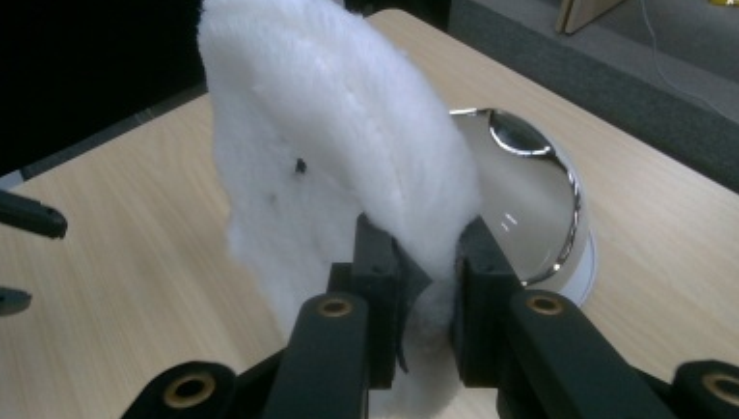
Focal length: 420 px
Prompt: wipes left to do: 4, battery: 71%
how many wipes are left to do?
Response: 4 wipes

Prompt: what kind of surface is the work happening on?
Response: light wood-grain tabletop

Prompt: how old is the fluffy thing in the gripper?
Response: can't tell from the photo

Prompt: is the white fluffy cover located at (336, 153) nearer to camera compared to pixel (658, 103)
Return a boolean.
Response: true

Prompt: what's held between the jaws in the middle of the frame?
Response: It's a piece of white, fluffy, plush-looking material.

